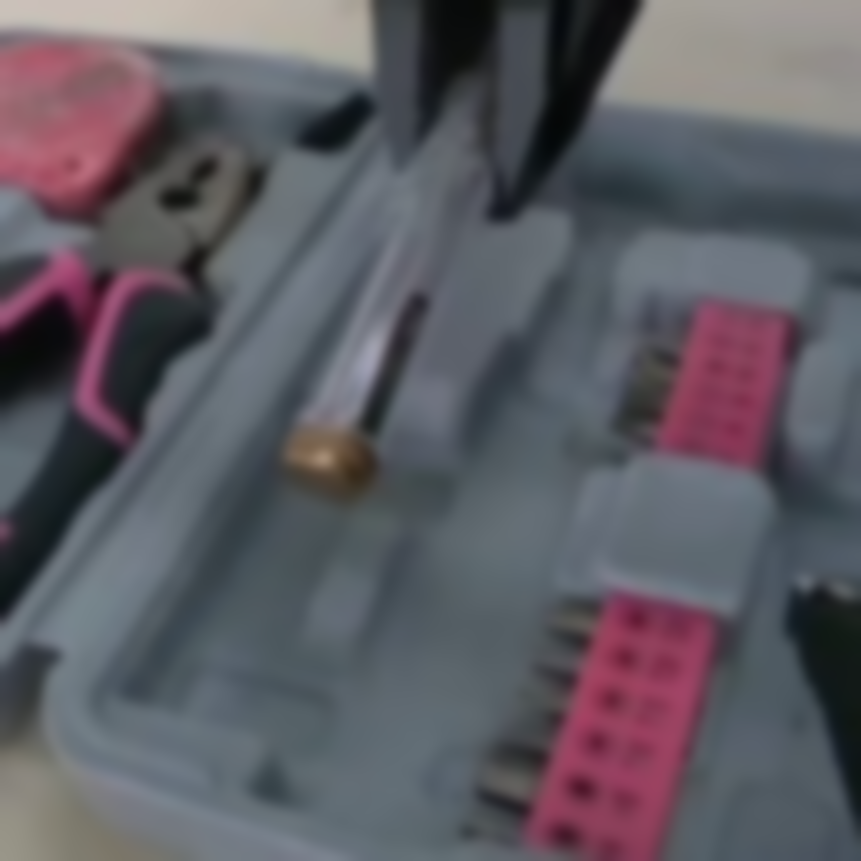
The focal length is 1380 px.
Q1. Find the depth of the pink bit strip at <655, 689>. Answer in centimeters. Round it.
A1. 18 centimetres

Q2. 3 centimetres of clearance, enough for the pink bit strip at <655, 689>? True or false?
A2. True

